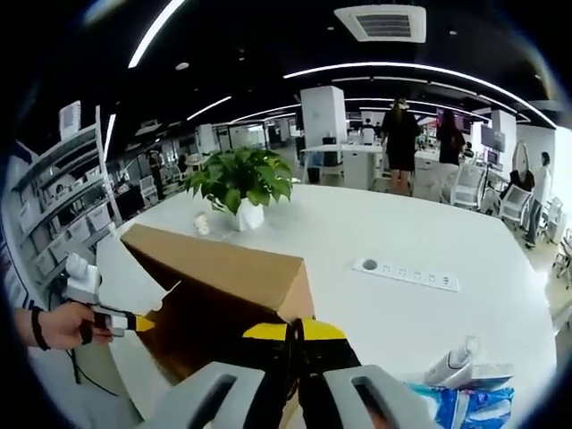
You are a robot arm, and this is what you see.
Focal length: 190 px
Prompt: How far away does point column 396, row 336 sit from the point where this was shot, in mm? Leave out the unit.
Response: 270

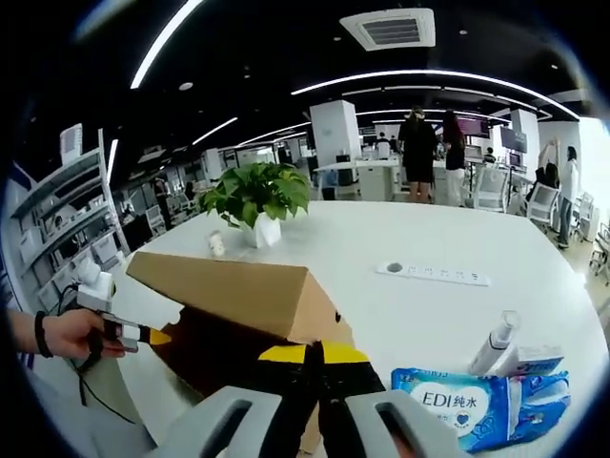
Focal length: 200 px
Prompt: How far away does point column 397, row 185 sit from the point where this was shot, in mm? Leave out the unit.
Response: 3004

